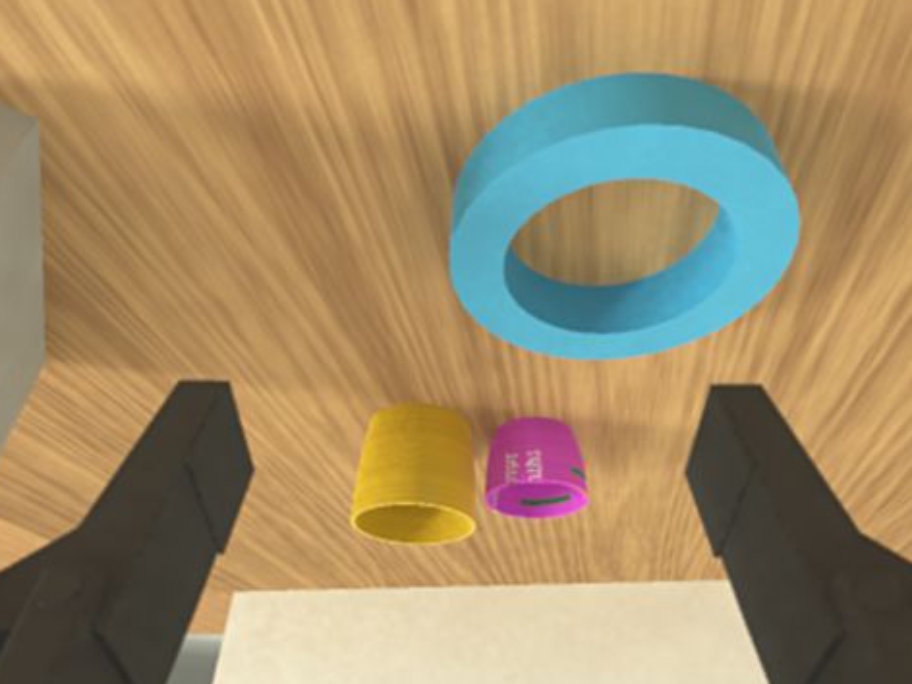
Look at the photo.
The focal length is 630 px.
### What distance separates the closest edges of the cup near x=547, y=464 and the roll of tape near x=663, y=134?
about 9 cm

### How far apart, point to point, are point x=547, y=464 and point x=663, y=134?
about 20 cm

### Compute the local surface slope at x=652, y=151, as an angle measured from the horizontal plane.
about 0°

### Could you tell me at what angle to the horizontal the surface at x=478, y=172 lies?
about 90°

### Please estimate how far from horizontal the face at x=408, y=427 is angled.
about 84°

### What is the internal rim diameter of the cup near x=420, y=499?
about 6 cm

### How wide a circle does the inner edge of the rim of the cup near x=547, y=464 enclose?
about 5 cm

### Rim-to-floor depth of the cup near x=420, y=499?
about 5 cm

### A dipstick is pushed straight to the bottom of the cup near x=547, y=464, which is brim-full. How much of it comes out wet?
about 3 cm

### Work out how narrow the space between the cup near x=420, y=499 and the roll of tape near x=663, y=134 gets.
about 9 cm

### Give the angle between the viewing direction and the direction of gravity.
about 55°

